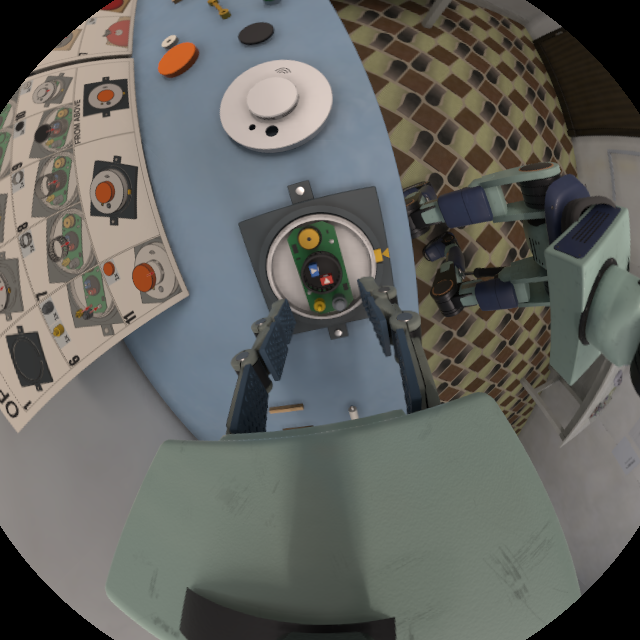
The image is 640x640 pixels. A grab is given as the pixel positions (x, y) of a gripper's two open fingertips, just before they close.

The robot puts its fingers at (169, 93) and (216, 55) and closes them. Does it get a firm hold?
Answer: No

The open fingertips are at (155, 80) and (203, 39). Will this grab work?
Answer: Yes

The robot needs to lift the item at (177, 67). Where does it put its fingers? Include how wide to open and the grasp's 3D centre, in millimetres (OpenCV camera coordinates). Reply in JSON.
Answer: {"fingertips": [[158, 81], [202, 42]], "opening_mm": 79, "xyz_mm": [-182, -336, 113]}

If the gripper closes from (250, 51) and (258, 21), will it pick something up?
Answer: Yes

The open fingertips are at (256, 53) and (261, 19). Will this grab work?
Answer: Yes

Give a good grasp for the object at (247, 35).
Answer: [[231, 45], [283, 27]]

